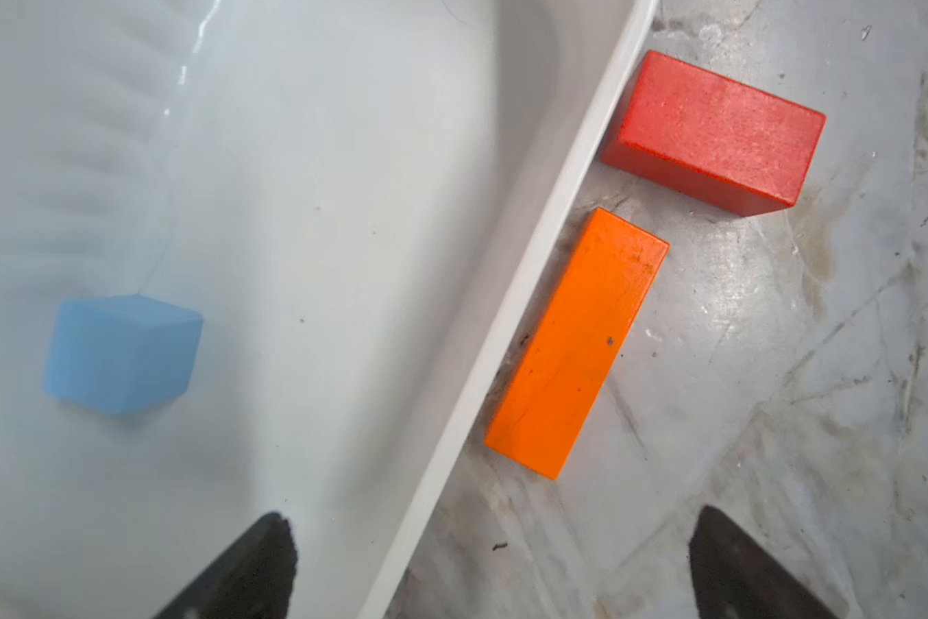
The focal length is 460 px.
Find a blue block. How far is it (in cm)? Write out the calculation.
Location: (123, 353)
Endpoints: (108, 413), (136, 295)
Apparent span = √((136 − 108)² + (413 − 295)²) = 121 px
Physical span ≈ 3.9 cm
Distance from the camera = focal length × physical span ÷ apparent span = 460 × 3.9 ÷ 121 = 14.8 cm
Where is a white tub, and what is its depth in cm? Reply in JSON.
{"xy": [269, 76], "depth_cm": 17.7}
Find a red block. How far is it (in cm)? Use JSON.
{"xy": [716, 139], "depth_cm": 14.6}
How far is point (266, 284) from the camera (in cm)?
17.7
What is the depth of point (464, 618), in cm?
17.8
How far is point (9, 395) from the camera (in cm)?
14.5
